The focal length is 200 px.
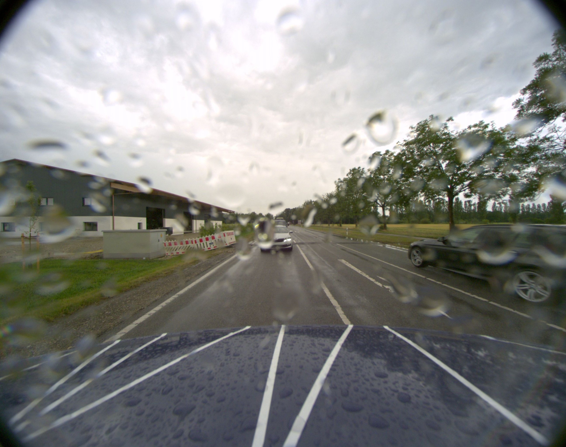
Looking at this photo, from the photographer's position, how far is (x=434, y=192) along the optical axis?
1733cm

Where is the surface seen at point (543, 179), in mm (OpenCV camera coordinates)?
(16353, -2903, 12550)

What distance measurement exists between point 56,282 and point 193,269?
5165mm

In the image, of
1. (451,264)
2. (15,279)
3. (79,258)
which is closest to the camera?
(451,264)

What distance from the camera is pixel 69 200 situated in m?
27.4

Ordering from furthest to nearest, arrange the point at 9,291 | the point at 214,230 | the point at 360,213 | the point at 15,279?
1. the point at 360,213
2. the point at 214,230
3. the point at 15,279
4. the point at 9,291

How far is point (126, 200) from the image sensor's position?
30.6 metres

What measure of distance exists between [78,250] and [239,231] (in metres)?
21.4

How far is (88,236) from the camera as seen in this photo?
27.6 metres

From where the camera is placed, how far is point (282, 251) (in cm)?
1108

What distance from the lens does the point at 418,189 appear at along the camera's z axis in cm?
1973

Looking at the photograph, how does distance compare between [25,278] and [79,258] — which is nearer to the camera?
[25,278]

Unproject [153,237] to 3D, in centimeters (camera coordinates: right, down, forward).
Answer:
(-921, 82, 1397)

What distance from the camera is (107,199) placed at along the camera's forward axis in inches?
1087

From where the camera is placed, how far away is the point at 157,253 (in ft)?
47.4

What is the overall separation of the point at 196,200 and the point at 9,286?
127 ft

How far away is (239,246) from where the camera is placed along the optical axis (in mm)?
14342

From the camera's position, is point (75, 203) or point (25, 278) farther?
point (75, 203)

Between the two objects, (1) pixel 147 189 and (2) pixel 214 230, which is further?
(1) pixel 147 189

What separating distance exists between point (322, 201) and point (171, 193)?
52546 mm

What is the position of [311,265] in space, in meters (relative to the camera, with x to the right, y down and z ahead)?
(1.03, 1.52, 7.51)

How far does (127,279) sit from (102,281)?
0.94 meters

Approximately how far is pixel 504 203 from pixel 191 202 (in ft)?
171
